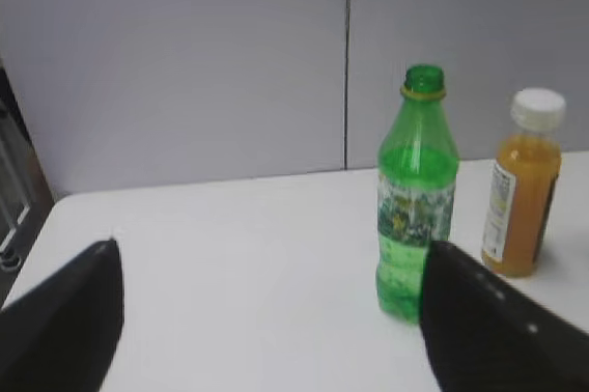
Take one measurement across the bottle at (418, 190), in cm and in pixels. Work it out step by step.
Real size ≈ 21.4 cm
Endpoints: (416, 322), (420, 65)
Size in pixels = sqrt((420 - 416)^2 + (322 - 65)^2) = 257 px
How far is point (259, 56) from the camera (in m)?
0.572
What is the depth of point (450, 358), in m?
0.102
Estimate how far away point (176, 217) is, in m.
0.550
